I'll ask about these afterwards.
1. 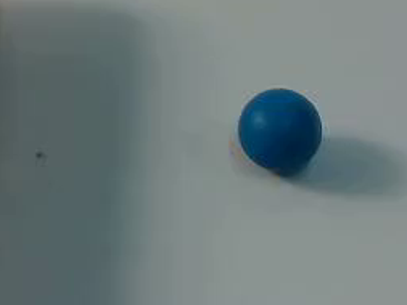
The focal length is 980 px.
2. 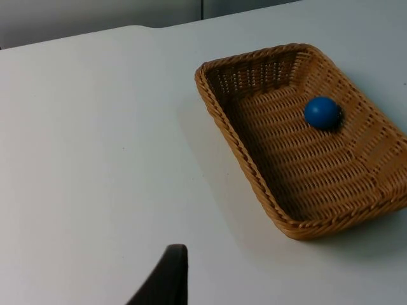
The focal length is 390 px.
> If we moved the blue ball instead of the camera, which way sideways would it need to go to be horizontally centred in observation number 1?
Left.
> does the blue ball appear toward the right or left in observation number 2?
Right.
